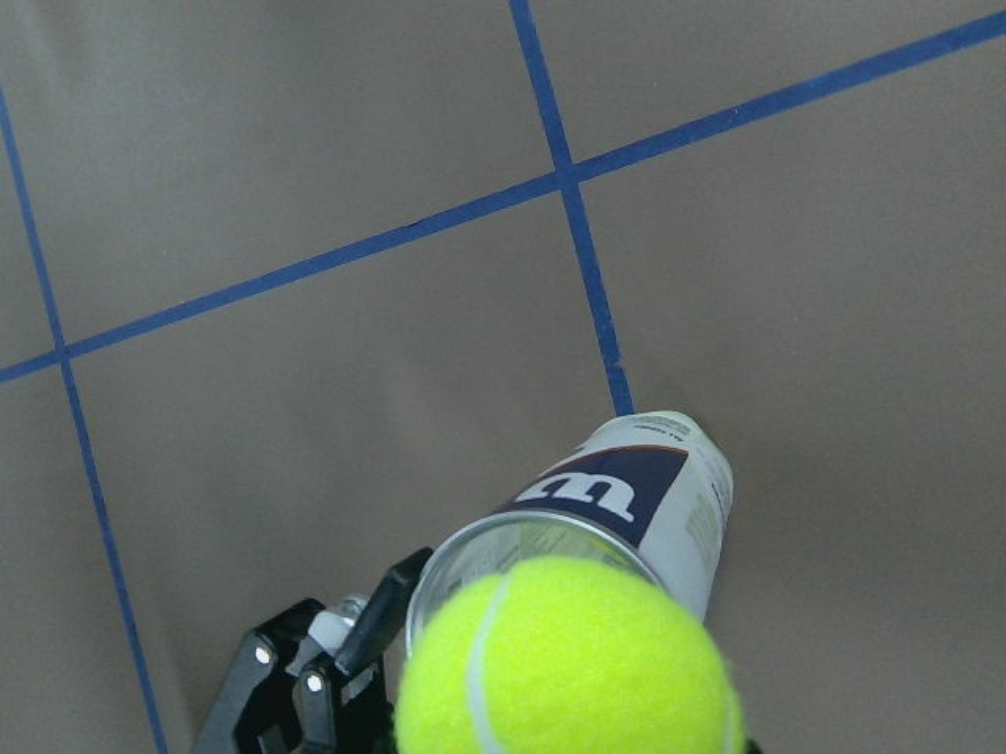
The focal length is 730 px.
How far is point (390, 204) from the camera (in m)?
0.426
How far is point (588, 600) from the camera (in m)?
0.142
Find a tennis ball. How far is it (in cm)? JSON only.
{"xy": [560, 655], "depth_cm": 13.0}
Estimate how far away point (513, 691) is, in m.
0.127
